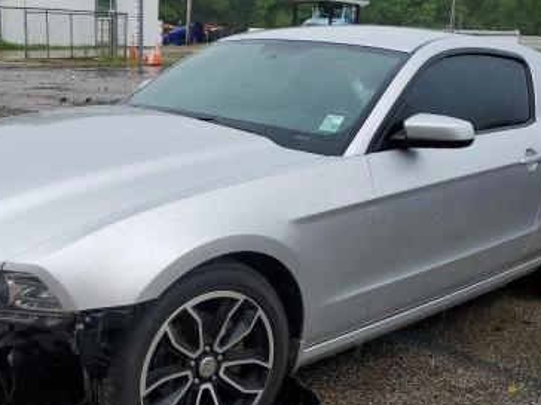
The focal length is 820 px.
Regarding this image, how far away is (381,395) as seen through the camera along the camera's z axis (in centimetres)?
371

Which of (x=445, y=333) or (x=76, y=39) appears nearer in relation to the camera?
(x=445, y=333)

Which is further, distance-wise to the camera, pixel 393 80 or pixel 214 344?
pixel 393 80

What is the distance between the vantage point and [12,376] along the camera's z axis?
2922 mm

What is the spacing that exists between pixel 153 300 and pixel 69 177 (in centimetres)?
61

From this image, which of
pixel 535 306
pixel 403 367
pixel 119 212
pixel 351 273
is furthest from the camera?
pixel 535 306

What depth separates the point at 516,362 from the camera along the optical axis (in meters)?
4.23

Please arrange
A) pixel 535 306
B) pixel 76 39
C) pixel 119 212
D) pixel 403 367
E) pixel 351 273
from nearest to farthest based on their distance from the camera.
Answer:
pixel 119 212 < pixel 351 273 < pixel 403 367 < pixel 535 306 < pixel 76 39

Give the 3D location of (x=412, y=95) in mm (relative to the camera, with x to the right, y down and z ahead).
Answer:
(637, -479, 3809)

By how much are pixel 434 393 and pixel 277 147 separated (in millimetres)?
1366

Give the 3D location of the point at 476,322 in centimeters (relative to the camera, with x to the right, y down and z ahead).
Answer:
(118, 69, 477)

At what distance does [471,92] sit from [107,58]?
2725cm

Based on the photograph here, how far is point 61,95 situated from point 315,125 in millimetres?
13641

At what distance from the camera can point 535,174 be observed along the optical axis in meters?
4.43

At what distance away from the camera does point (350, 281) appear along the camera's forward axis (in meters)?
3.40

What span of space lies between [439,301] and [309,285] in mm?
1041

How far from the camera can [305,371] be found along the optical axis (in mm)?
3912

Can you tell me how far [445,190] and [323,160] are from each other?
0.75 metres

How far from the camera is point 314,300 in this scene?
3259mm

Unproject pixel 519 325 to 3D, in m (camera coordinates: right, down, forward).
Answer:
(1.42, 0.71, 4.76)

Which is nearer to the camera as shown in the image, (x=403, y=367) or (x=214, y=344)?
(x=214, y=344)

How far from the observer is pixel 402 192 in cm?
355

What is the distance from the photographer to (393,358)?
13.6 feet
